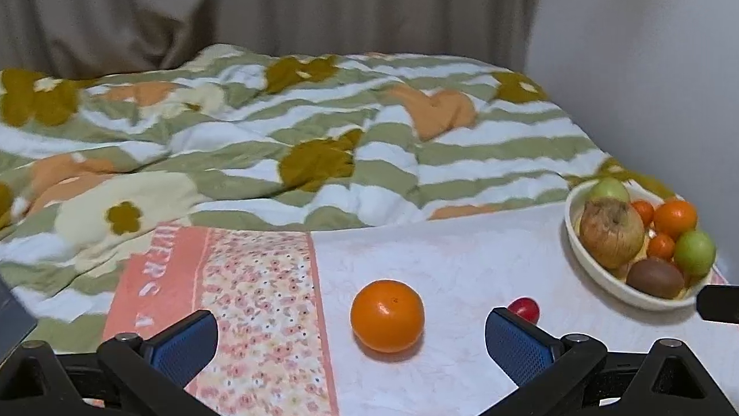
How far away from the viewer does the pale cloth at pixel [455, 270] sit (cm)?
41

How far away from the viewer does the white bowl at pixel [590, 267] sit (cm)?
38

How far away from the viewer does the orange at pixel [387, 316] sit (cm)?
32

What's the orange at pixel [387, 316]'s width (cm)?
6

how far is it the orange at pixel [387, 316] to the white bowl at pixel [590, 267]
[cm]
22

